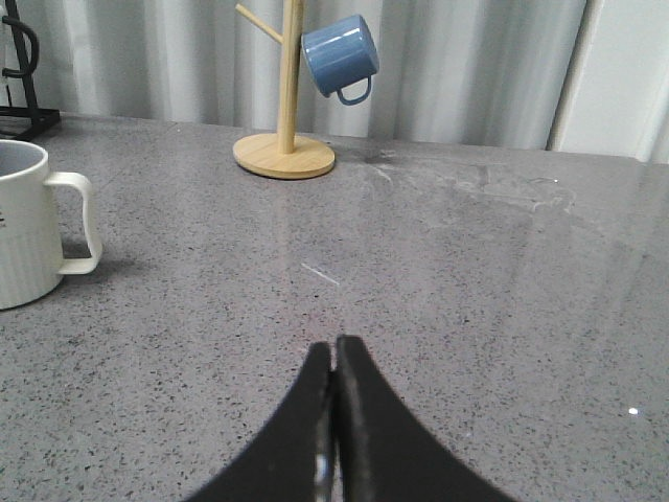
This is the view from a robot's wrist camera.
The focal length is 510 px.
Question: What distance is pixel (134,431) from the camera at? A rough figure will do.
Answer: About 27 centimeters.

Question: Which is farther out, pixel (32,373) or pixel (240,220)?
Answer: That would be pixel (240,220).

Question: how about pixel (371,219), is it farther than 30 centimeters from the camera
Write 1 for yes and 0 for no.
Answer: 1

